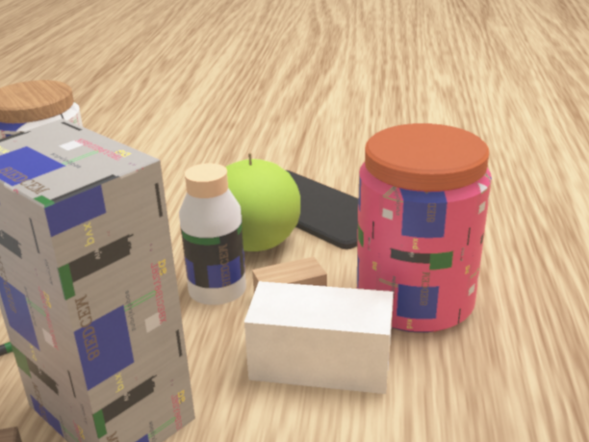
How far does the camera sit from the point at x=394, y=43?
111.8 cm

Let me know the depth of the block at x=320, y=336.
42.3 cm

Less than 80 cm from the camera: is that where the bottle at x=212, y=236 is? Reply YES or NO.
YES

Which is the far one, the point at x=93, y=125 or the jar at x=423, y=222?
the point at x=93, y=125

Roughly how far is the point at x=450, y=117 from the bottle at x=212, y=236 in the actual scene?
44.4 cm

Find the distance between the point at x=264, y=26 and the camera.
124.1 cm

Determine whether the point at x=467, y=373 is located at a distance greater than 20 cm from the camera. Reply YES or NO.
YES

